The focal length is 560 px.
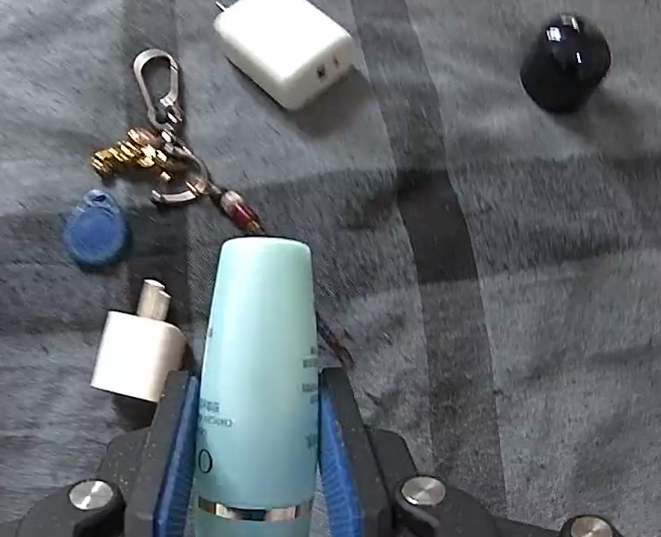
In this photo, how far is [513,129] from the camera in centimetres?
24.3

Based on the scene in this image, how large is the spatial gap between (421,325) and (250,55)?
0.134 metres

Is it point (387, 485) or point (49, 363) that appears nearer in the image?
point (387, 485)

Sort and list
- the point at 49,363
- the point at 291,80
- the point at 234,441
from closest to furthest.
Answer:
the point at 234,441, the point at 49,363, the point at 291,80

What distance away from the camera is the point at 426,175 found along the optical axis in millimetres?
234

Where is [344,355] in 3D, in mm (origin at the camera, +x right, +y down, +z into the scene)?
(6, 33, 210)

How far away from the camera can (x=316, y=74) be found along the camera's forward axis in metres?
0.231

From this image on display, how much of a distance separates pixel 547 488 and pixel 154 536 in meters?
0.175

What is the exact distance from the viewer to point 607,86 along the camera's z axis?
252 mm

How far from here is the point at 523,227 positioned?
8.96 inches

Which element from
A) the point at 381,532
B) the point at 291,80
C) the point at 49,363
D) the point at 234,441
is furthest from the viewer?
the point at 291,80

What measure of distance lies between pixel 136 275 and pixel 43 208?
5.4cm

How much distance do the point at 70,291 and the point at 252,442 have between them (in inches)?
5.62

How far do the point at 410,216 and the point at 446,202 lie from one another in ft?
0.057

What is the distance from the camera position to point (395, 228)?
0.226m

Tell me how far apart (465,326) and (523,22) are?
164 mm

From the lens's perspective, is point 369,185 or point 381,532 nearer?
point 381,532

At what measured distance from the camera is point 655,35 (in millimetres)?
259

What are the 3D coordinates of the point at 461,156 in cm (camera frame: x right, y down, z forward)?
(5.8, -4.8, 23.7)

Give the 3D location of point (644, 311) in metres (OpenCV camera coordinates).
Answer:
(0.136, 0.020, 0.215)

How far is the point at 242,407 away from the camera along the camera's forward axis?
4.16 inches

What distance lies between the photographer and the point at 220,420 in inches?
4.18
